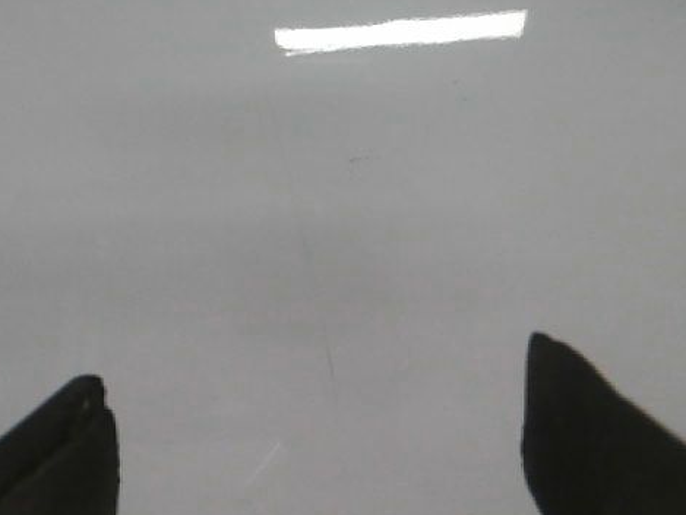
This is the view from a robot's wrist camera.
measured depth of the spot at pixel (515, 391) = 34.5 cm.
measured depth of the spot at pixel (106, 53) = 30.9 cm.
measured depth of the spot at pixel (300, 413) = 34.9 cm.
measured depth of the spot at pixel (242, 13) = 30.5 cm.
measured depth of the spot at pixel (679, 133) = 31.9 cm.
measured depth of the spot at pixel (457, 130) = 31.7 cm.
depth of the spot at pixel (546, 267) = 33.2 cm.
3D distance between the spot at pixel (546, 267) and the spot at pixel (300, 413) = 13.3 cm.
